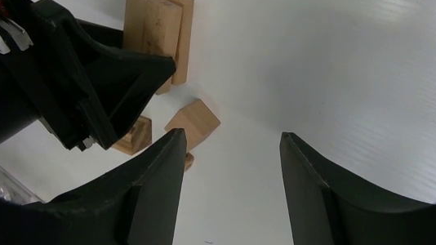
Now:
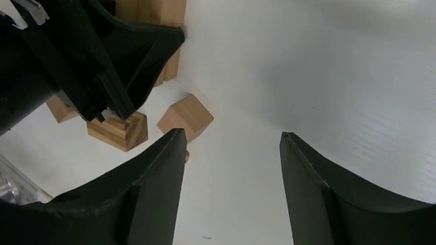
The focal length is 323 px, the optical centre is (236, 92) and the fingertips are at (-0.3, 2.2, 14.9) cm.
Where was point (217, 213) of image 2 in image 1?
[219, 217]
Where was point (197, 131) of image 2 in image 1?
[204, 134]
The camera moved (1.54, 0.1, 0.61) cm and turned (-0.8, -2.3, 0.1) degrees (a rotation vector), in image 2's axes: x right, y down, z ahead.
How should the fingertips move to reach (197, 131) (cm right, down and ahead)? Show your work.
Match in image 1: (204, 134)
Lens distortion: small
Without the rotation = (204, 134) rotated by (0.8, 2.3, -0.1) degrees = (217, 129)
Shift in x = 217 - 197 = 20 px
Pixels from centre = 217 - 236 = -19 px
Depth = (focal length · move right - pixels from centre · move ahead) / shift = (323 · 1.54 - (-19) · 0.61) / 20 = (497.42 - (-11.59)) / 20 = 509.01 / 20 = 25.5 cm
Right of the camera = (x - centre x) · depth / focal length = (197 - 236) · 25.5 / 323 = -3.1 cm
Down from the camera = (y - centre y) · depth / focal length = (131 - 92) · 25.5 / 323 = 3.1 cm
From the fingertips = (right, down, depth) - fingertips = (-3.1, 3.1, 25.5) - (-0.3, 2.2, 14.9) = (-2.8, 0.9, 10.6) cm
Between the fingers? no
